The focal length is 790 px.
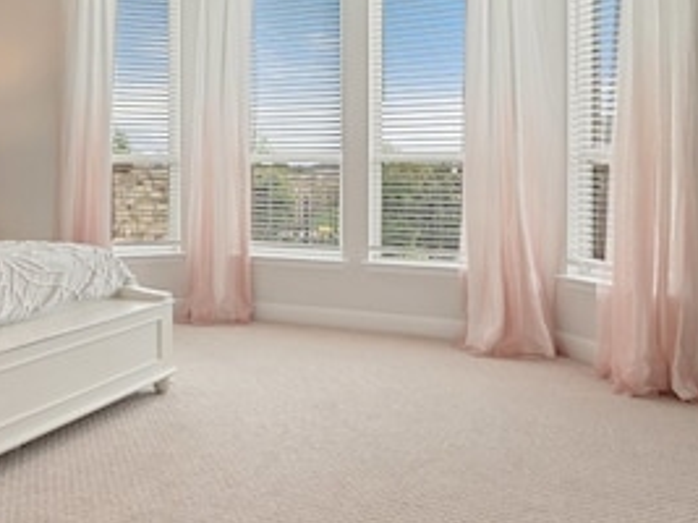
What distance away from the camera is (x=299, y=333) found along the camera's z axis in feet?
17.2

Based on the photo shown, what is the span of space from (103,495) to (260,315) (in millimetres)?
3073

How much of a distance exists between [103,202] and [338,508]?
3.15 meters

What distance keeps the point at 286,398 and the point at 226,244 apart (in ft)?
6.09

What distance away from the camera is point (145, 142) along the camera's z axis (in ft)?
17.9

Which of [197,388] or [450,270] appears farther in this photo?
[450,270]

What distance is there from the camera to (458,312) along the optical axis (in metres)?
5.25

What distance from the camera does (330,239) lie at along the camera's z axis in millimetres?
5530

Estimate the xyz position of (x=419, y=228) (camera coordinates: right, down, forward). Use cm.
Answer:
(41, -23, 536)

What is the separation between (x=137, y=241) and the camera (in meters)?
5.52

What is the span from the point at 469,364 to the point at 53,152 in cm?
300

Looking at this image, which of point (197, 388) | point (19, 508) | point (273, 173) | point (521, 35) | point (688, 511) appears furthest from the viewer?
point (273, 173)

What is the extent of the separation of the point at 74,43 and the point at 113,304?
7.56ft

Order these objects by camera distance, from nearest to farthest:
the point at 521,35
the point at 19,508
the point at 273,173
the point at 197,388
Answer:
the point at 19,508
the point at 197,388
the point at 521,35
the point at 273,173

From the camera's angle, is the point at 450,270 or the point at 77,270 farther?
the point at 450,270

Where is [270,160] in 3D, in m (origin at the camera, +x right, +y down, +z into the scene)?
(-0.58, -0.72, 5.57)

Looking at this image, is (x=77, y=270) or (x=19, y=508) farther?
(x=77, y=270)

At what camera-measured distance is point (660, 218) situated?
414 cm

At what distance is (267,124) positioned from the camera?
5540mm

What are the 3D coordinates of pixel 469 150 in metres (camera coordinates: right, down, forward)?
(0.68, -0.69, 4.99)

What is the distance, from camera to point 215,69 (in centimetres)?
529

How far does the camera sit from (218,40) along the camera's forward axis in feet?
17.3

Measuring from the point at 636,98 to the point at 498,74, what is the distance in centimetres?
91
